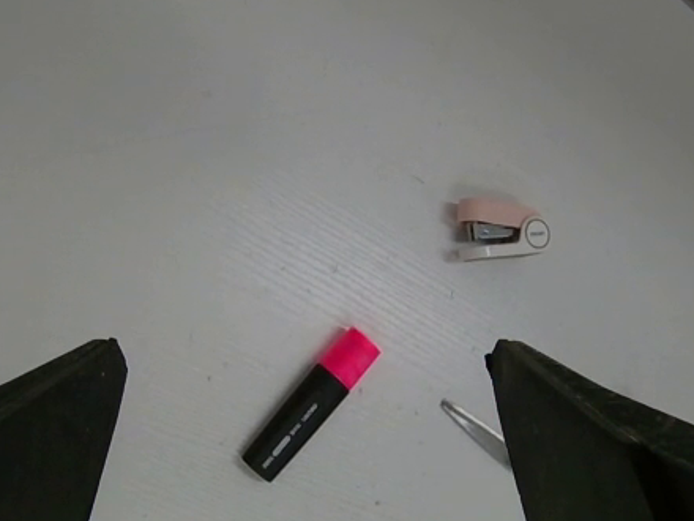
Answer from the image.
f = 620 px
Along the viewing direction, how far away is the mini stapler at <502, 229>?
Roughly 42.5 centimeters from the viewpoint.
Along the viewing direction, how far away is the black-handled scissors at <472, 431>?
Roughly 42.4 centimeters from the viewpoint.
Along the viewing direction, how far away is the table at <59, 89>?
Roughly 34.2 centimeters from the viewpoint.
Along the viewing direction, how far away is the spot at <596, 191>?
Roughly 48.6 centimeters from the viewpoint.
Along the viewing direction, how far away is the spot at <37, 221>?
Roughly 33.1 centimeters from the viewpoint.
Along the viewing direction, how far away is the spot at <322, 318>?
Roughly 38.9 centimeters from the viewpoint.
